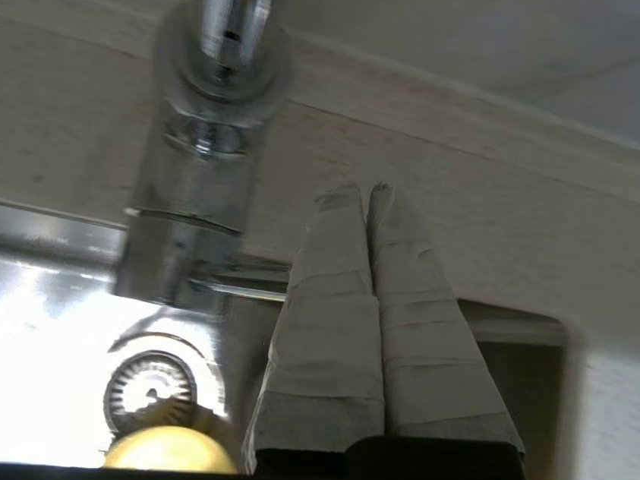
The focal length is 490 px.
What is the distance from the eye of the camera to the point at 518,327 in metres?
0.337

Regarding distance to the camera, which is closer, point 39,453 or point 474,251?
point 474,251

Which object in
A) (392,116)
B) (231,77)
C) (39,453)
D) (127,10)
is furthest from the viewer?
(39,453)

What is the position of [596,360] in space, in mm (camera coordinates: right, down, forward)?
(168, 73, 305)

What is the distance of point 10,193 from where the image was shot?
0.216 meters

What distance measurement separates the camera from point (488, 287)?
0.288 metres

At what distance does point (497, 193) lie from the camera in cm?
29.3

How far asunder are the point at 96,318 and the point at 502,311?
0.323m

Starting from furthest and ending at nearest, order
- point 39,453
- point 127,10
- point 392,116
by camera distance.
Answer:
point 39,453 → point 392,116 → point 127,10

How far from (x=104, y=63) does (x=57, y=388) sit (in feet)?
0.971

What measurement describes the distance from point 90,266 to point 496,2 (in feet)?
1.205

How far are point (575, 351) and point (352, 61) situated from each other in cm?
22.0

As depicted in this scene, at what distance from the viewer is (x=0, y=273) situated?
39.9 cm

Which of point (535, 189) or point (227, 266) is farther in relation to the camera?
point (535, 189)

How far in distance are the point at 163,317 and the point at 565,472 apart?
32.2 centimetres

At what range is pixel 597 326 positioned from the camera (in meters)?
0.307

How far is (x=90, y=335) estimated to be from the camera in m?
0.417

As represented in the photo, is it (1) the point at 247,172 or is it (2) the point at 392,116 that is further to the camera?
(2) the point at 392,116

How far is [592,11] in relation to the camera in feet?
0.603

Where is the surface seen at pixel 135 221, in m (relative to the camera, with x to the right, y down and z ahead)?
(-0.067, -0.007, 0.178)

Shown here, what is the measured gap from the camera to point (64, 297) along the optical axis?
16.30 inches

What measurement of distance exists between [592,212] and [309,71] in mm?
200

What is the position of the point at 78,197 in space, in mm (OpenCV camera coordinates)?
(-110, -19, 223)
